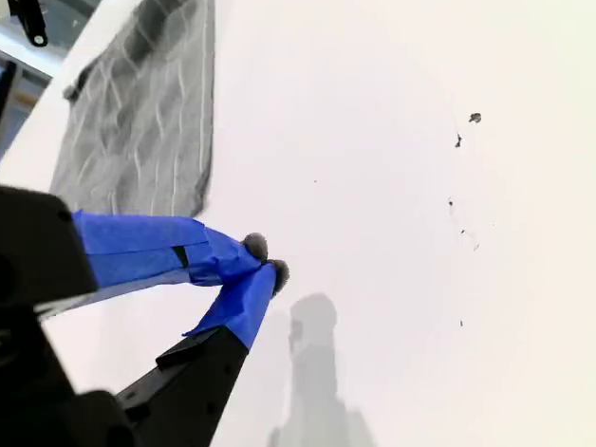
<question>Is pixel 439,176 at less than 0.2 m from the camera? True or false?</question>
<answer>True.</answer>
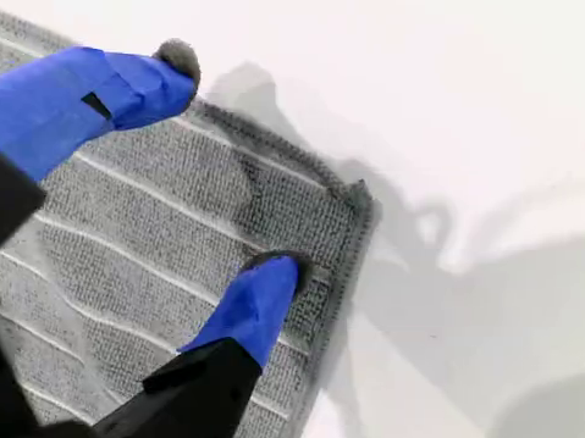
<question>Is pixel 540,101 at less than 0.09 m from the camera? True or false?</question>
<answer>False.</answer>
